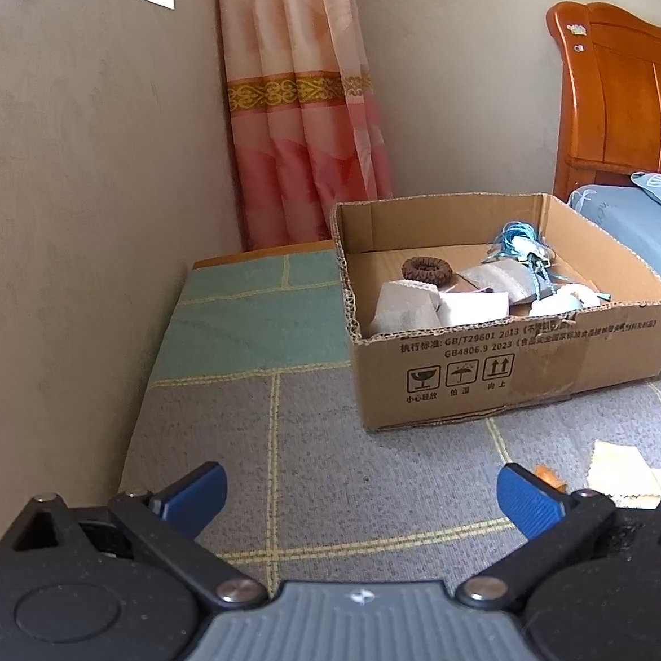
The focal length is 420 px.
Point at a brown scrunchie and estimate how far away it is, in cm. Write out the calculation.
Position in the image: (424, 269)
Edges: (402, 264), (452, 275)
Size in the image = sqrt((452 - 402)**2 + (275 - 264)**2) = 51 px
True size ~ 4.7 cm
Distance = focal length * true size / size in the image = 420 * 4.7 / 51 = 38.7 cm
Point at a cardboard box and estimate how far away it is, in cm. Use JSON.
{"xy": [430, 376], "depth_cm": 24.3}
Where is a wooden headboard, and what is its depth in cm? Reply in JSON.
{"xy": [650, 98], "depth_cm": 87.6}
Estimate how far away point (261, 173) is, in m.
0.76
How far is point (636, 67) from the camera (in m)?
0.84
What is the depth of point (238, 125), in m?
0.69
